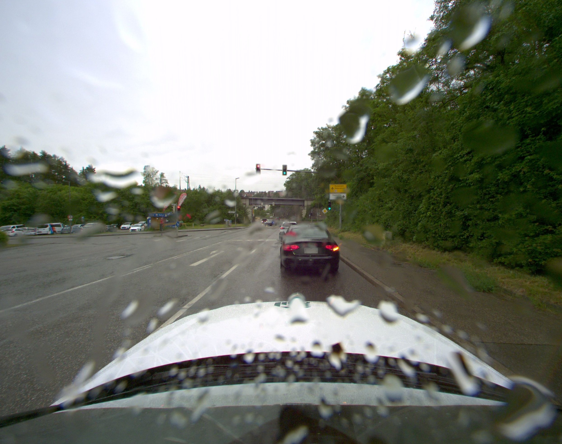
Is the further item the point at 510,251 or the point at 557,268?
the point at 510,251

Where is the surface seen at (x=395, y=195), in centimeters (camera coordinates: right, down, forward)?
(561, -131, 1048)

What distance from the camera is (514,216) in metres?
4.79

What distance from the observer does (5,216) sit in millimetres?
49509

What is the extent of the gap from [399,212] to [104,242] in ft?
74.3

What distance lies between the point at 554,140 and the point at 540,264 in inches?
97.4

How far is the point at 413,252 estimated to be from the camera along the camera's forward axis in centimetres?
829

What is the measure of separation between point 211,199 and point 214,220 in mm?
8177

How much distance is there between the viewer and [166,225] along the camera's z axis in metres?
35.2

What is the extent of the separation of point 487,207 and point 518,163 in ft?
4.06

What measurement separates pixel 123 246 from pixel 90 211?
5475 centimetres

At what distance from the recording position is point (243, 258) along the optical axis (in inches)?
353

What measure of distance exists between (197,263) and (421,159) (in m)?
9.48

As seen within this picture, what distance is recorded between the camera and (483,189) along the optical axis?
218 inches

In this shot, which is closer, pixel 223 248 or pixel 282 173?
pixel 223 248

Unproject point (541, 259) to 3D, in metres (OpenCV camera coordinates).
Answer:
(5.33, 0.75, 4.27)

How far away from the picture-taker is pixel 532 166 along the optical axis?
171 inches

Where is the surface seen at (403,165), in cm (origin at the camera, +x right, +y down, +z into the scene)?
(595, -271, 1034)

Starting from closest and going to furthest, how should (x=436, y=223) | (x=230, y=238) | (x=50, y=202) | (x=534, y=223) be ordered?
1. (x=534, y=223)
2. (x=436, y=223)
3. (x=230, y=238)
4. (x=50, y=202)

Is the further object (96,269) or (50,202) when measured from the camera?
(50,202)

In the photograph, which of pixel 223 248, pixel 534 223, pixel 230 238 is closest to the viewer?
pixel 534 223

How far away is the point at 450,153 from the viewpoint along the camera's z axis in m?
6.85

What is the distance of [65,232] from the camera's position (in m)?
38.2
